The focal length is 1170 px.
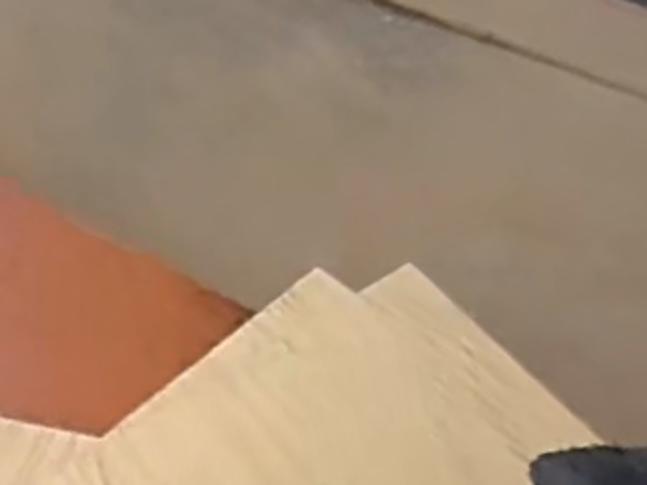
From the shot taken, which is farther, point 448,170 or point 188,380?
point 448,170

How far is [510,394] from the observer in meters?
0.678

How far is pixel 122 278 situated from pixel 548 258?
1.158 feet

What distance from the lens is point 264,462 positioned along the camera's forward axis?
651 mm

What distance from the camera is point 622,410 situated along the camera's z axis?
2.972ft

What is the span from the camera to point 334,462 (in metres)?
0.647

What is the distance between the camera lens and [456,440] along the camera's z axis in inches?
25.85

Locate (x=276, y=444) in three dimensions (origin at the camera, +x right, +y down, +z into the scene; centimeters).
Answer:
(-2.5, 11.0, 65.8)

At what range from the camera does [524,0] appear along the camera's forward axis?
3.593 feet

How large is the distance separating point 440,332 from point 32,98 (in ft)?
1.490

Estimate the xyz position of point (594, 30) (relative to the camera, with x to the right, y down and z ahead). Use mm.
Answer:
(255, -200, 1082)

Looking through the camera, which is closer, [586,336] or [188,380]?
[188,380]

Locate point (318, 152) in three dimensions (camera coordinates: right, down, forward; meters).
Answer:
(-0.003, -0.073, 0.955)

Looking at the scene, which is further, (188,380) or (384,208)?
(384,208)

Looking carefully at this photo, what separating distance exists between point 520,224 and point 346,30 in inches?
10.64

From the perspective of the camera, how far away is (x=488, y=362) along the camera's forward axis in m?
0.694

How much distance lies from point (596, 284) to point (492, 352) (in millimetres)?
266

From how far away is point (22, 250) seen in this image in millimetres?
795

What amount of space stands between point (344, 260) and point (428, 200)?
0.089 metres

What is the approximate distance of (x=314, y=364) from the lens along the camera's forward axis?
0.695 meters

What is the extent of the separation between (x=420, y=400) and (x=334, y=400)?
4.9 cm
